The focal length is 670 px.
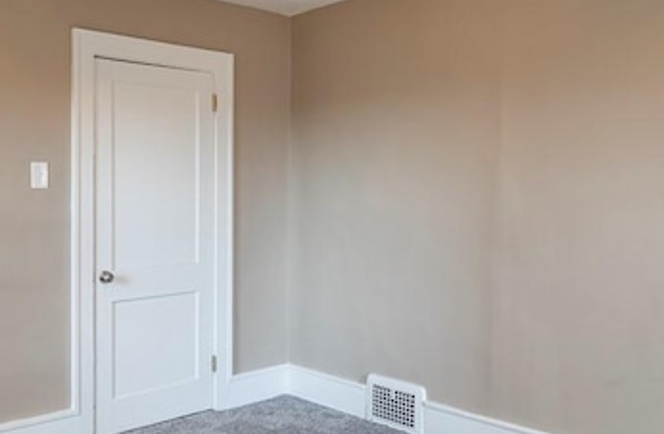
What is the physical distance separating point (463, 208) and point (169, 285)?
1.64m

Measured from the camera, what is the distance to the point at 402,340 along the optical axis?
373 centimetres

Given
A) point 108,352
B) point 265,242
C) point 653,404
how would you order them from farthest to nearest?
point 265,242 → point 108,352 → point 653,404

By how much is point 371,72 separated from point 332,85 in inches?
12.1

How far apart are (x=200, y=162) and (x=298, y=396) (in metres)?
1.60

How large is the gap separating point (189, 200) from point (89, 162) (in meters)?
0.66

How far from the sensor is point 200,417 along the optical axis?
3787 mm

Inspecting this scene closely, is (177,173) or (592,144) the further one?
(177,173)

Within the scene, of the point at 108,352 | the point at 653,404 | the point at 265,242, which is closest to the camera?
the point at 653,404

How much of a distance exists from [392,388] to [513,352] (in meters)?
0.76

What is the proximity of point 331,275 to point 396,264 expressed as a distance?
51 cm

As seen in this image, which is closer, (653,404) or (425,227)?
(653,404)

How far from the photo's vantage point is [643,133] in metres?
2.89

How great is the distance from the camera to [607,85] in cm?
299

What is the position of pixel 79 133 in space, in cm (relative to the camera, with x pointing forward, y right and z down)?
(327, -127, -42)

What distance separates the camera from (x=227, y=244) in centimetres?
398

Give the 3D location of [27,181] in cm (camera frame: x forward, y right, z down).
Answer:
(311, -147, -17)

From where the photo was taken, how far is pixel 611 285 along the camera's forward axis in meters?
2.99

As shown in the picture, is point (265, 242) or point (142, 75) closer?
point (142, 75)

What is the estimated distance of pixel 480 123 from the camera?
11.1ft

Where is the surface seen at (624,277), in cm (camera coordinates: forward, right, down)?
(296, 120, 25)

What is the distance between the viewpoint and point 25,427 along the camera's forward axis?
3.10 meters

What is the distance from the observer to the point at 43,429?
3.16 meters
